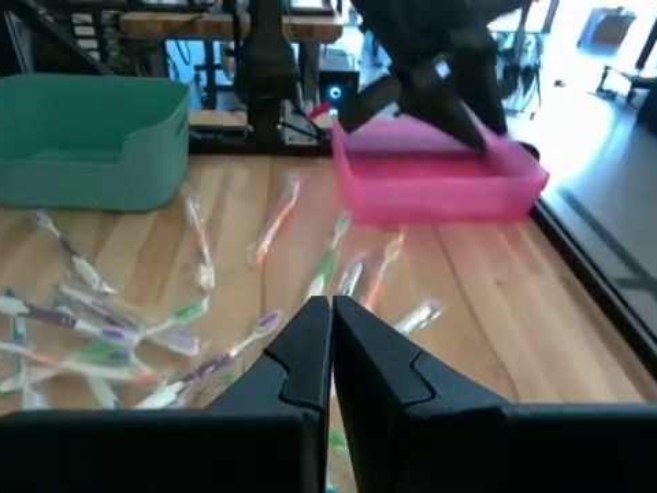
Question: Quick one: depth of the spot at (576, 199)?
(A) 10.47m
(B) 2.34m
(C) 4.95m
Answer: (B)

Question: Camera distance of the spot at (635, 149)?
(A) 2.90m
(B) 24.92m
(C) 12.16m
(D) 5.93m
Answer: (A)

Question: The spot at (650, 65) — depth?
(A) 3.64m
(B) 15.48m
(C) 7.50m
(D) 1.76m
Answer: (A)

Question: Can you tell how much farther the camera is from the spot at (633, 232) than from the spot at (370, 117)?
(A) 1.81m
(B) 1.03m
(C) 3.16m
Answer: (A)

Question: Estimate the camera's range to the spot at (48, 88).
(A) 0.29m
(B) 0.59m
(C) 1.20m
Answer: (B)

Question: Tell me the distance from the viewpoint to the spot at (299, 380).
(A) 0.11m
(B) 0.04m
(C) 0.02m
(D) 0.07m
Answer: (D)

